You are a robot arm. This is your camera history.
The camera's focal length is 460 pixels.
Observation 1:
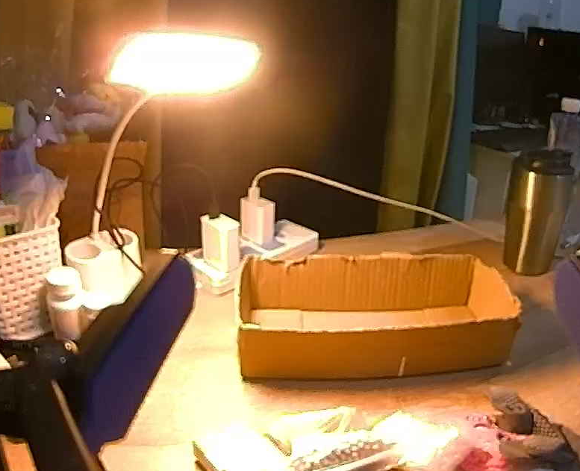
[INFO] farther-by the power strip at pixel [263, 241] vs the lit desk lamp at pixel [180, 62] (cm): 28.9
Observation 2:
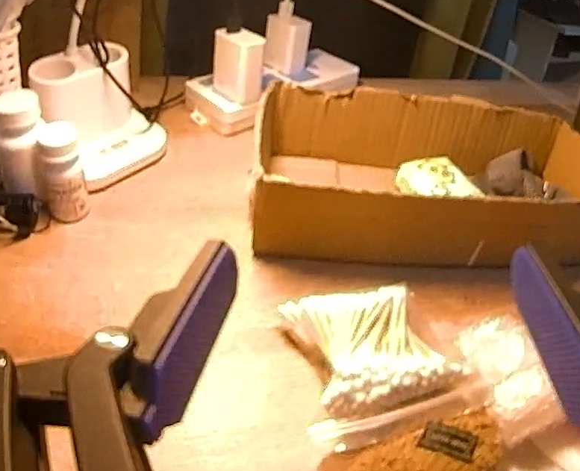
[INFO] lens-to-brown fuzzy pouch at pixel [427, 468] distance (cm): 16.6
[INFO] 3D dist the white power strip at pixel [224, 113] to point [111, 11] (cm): 14.8
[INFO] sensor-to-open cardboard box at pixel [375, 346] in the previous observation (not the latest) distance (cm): 38.2
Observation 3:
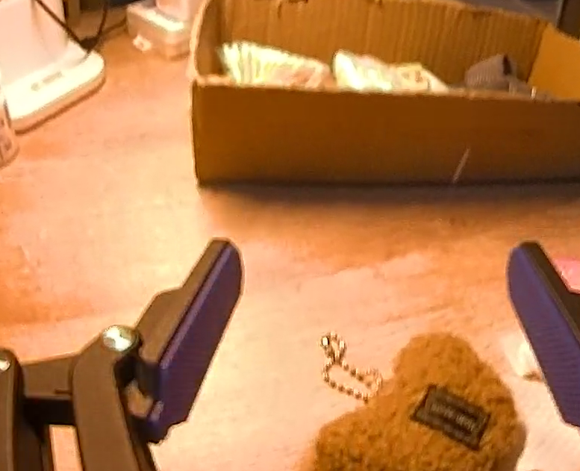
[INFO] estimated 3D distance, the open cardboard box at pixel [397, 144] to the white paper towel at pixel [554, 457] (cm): 16.4
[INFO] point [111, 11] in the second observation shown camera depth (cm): 36.3
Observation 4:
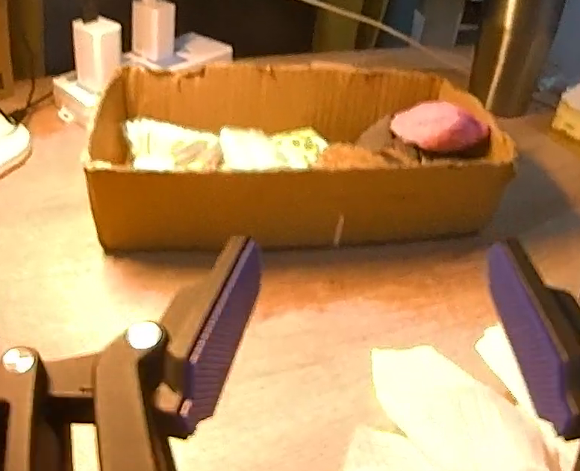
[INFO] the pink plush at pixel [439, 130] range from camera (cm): 27.7
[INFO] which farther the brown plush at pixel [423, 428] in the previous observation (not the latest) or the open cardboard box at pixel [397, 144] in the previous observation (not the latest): open cardboard box
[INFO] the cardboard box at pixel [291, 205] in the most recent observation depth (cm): 24.9
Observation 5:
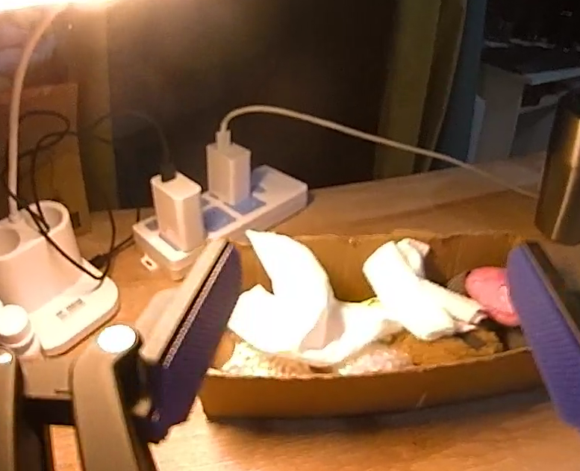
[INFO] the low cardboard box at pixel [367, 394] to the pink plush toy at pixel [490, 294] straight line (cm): 12.2
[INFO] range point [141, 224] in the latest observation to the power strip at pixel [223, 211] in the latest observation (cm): 8.3
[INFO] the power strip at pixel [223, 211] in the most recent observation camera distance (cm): 45.7
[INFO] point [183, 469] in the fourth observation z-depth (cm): 17.6
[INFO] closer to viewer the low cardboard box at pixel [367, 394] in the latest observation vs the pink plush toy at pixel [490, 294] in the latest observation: low cardboard box
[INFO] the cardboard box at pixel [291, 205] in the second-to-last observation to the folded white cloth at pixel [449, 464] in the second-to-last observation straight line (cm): 15.4
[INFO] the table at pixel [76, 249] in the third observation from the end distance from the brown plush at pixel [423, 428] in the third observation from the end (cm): 16.8
